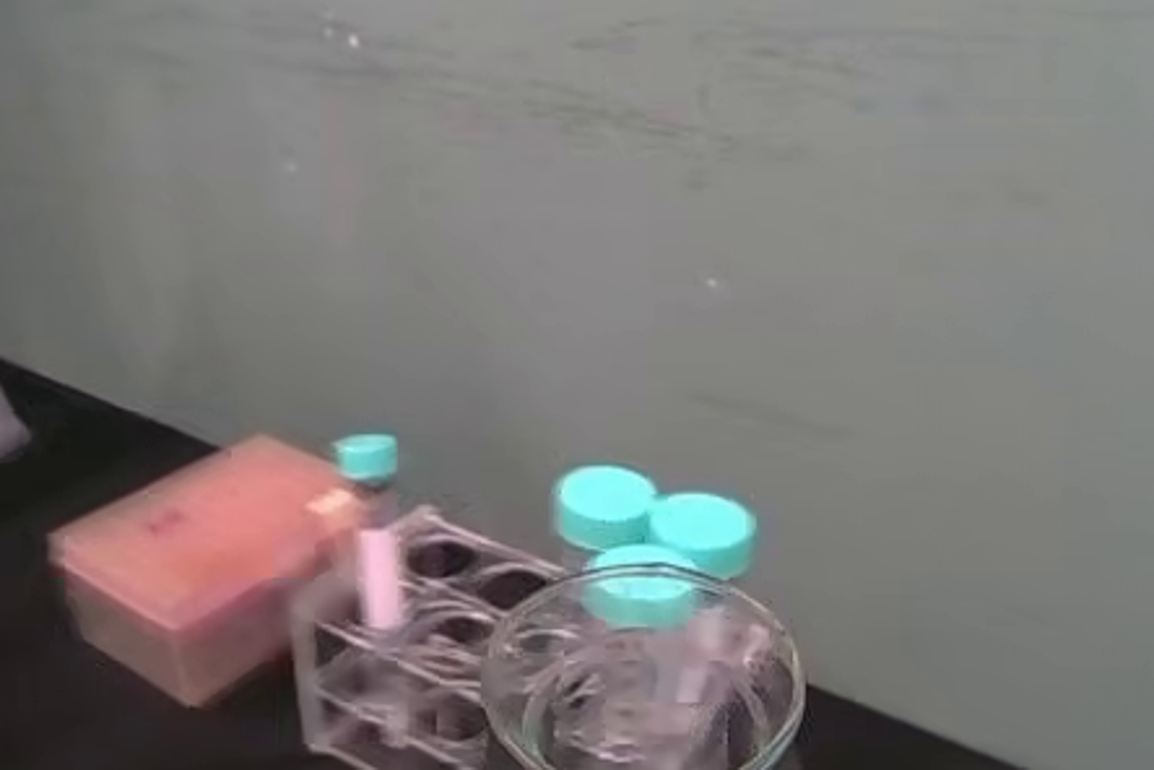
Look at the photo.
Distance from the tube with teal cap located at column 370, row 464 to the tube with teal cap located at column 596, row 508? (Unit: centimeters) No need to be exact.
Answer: 8 centimetres.
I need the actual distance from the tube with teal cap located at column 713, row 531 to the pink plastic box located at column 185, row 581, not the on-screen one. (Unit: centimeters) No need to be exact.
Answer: 22 centimetres.
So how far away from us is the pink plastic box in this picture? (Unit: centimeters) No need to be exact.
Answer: 41 centimetres.
